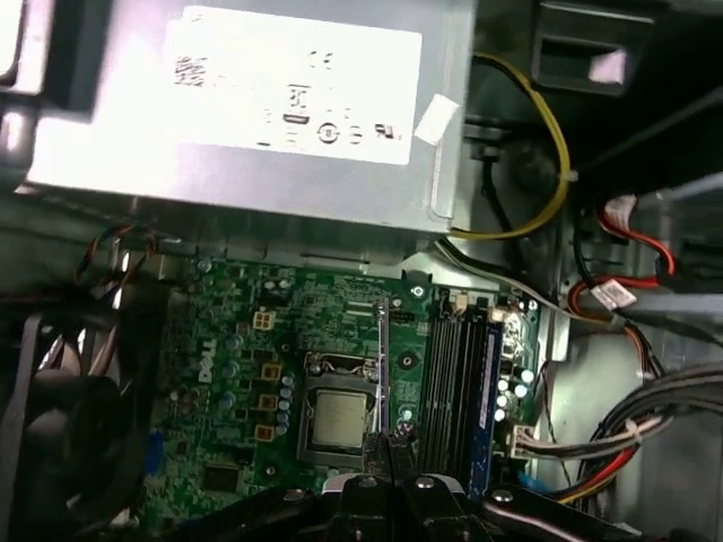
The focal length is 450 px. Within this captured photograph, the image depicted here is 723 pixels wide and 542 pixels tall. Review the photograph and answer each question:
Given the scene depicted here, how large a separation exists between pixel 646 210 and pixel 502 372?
4.66 inches

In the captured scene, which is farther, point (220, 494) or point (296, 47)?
point (220, 494)

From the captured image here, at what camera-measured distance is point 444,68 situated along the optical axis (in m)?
0.139

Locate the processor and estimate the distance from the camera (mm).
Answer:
(338,417), 268 mm

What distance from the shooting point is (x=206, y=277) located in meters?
0.276

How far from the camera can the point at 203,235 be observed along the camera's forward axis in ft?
0.790

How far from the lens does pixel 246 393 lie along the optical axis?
273 mm

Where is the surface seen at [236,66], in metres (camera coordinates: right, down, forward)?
(-0.038, -0.065, 0.137)

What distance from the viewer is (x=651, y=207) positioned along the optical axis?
219 millimetres

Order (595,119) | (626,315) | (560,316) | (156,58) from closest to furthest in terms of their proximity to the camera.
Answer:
(156,58) < (626,315) < (595,119) < (560,316)

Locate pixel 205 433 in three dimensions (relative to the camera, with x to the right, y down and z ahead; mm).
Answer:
(-94, 95, 271)

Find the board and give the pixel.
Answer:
(384, 360)

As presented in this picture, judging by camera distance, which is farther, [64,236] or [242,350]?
[242,350]

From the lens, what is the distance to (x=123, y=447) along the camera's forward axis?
210 mm

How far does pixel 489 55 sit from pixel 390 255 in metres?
0.104

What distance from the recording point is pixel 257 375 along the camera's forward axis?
27.4 centimetres

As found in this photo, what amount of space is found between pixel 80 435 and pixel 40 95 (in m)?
0.118

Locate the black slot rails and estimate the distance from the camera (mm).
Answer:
[451, 384], 274 mm

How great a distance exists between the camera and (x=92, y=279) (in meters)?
0.203

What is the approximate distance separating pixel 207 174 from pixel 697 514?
0.367m

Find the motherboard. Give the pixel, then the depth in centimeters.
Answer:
(226,373), 26.5 centimeters
